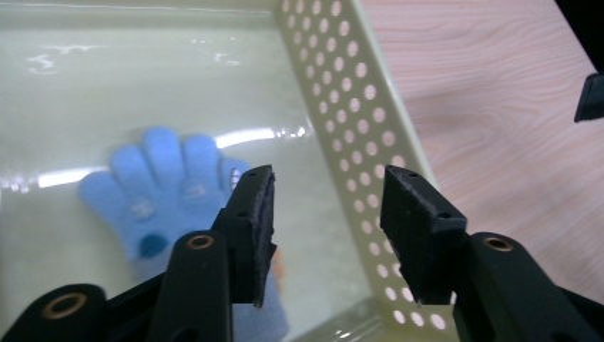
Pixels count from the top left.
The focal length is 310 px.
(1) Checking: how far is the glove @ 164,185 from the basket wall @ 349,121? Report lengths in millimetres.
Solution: Roughly 120 millimetres in a straight line.
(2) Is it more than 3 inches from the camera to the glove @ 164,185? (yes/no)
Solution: Yes
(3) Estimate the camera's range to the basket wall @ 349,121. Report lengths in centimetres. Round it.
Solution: Roughly 21 centimetres.
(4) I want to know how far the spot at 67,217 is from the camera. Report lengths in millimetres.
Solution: It's roughly 166 millimetres from the lens.
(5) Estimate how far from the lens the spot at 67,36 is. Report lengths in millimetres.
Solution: Maybe 193 millimetres.
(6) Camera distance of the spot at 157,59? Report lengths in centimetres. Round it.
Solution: 21 centimetres from the camera.
